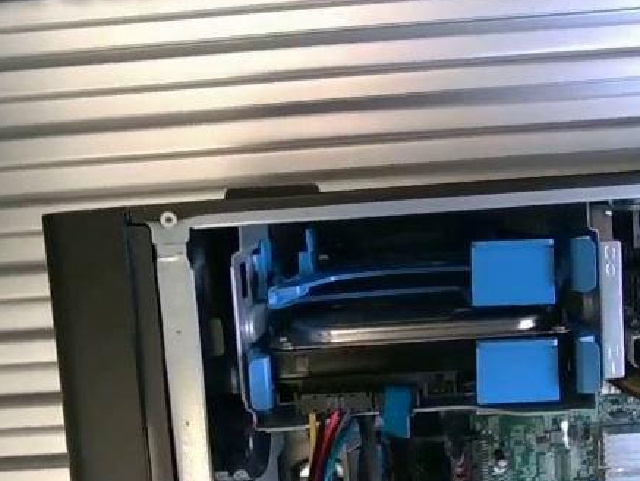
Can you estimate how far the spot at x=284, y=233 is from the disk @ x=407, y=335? About 0.06 meters
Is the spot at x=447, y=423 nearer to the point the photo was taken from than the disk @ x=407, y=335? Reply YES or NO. NO
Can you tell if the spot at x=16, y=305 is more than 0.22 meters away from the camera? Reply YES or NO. YES
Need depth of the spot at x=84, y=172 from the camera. About 0.36 meters
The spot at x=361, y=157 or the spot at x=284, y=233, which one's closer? The spot at x=284, y=233
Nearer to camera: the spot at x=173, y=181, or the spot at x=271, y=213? The spot at x=271, y=213
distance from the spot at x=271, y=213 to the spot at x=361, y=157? About 0.18 meters
